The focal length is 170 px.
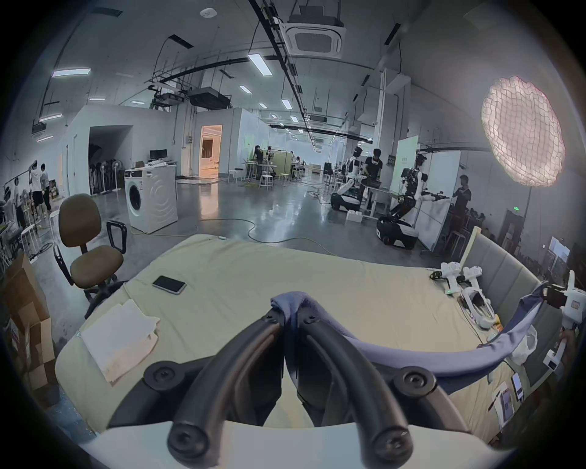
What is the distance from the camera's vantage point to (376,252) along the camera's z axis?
7.227ft

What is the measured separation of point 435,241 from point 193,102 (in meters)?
8.045

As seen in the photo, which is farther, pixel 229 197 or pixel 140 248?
pixel 229 197

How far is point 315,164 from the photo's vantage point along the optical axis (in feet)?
19.996

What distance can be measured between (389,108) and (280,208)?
16.637 ft

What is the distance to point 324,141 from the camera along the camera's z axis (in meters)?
5.845

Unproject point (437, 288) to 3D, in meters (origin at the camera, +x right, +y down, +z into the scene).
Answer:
(0.857, 0.316, 0.767)

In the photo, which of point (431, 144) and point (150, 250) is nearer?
point (150, 250)

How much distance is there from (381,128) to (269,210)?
4.720 meters

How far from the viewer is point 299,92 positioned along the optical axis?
525.0cm

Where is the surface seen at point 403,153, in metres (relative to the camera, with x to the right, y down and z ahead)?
(2.604, -1.934, 3.245)

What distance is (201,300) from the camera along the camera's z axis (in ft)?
1.801

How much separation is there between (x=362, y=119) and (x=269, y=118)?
3.711 m

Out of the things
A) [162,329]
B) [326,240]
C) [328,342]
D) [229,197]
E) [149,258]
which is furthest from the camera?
[229,197]

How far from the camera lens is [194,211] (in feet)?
9.025

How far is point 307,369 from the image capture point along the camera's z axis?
7.4 cm

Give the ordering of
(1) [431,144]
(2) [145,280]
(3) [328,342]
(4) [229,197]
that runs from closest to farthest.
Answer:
(3) [328,342]
(2) [145,280]
(4) [229,197]
(1) [431,144]

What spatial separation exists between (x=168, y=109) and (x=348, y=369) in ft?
26.824

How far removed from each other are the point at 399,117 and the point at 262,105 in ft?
16.740

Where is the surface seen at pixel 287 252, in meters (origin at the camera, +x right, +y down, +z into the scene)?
(-0.036, 0.097, 0.971)

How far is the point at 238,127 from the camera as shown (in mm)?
5456

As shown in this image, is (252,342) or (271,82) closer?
(252,342)

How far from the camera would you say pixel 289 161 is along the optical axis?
5945 millimetres
